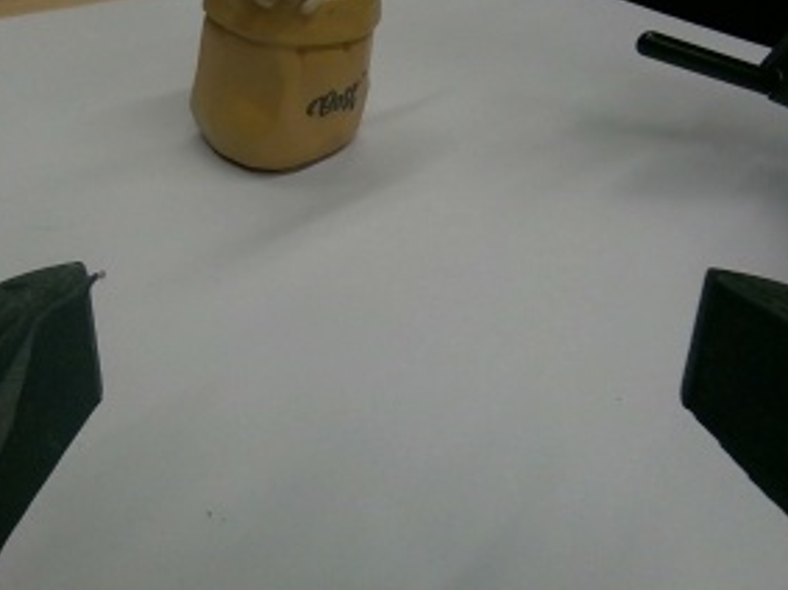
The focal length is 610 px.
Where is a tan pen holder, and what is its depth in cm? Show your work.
Position in the image: (279, 76)
Endpoints: (200, 51), (368, 73)
Apparent size = sqrt((368 - 200)^2 + (73 - 51)^2) = 169 px
Actual size ≈ 7.5 cm
Depth = focal length * actual size / apparent size = 610 * 7.5 / 169 = 27.1 cm
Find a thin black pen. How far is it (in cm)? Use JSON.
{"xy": [716, 65], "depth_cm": 29.7}
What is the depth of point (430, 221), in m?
0.265
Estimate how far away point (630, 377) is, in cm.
21.0
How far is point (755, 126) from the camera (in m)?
0.379
